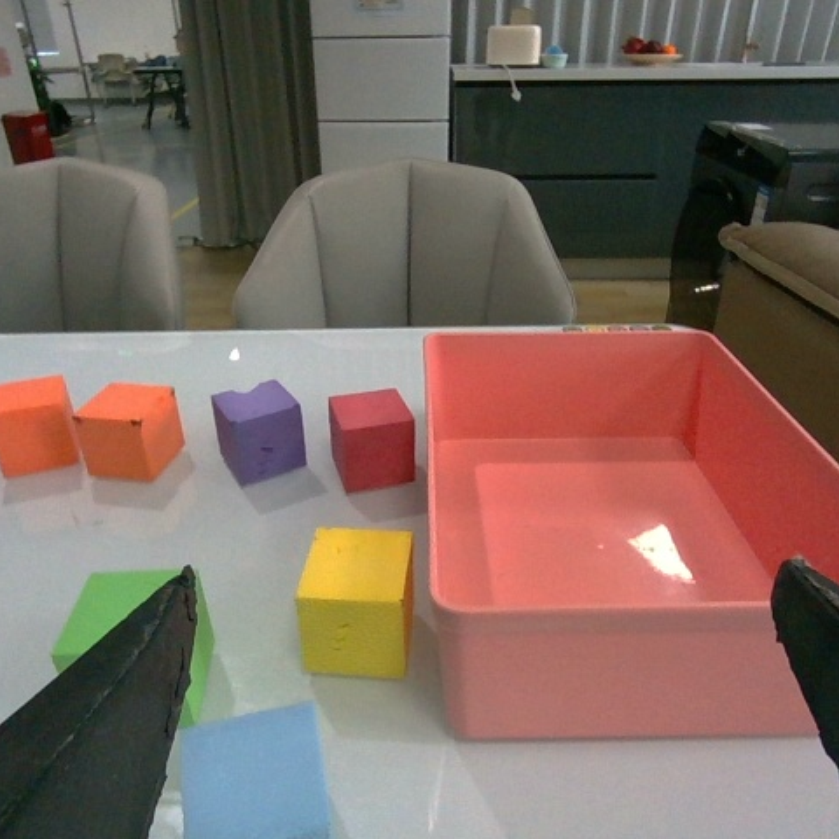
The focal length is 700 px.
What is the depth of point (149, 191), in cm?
106.5
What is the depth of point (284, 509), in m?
0.56
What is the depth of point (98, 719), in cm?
7.3
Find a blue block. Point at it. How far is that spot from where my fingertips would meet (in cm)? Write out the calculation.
Where the fingertips would meet: at (454, 584), depth ~ 10.0 cm
Blue block: at (252, 768), depth ~ 28.9 cm
Forward = object depth - fingertip depth = 28.9 - 10.0 = 18.9 cm
Right of the fingertips ~ -6.9 cm
Down from the fingertips ~ 12.0 cm
Straight-line distance = sqrt(forward**2 + right**2 + down**2) = sqrt(18.9**2 + (-6.9)**2 + 12.0**2) = 23.4 cm
